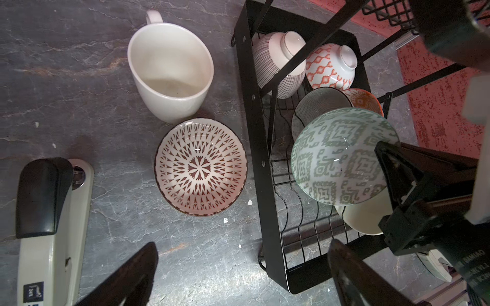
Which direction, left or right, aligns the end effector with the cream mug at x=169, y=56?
Left, no doubt.
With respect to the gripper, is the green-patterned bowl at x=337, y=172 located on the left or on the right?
Confirmed: right.
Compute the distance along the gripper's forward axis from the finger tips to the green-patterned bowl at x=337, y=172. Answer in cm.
14.9 centimetres in the pointing direction.
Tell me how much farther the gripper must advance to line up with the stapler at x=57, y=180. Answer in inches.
Close to 2.8 inches.
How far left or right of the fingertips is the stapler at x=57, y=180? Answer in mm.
Something like 169 millimetres left.
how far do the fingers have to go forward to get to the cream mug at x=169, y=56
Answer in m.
0.177 metres more.
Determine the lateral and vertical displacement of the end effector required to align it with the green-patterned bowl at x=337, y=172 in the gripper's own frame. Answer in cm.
Move the gripper 14.1 centimetres right and 5.0 centimetres down.
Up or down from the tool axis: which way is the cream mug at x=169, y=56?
In the gripper frame, the vertical direction toward the cream mug at x=169, y=56 is up.
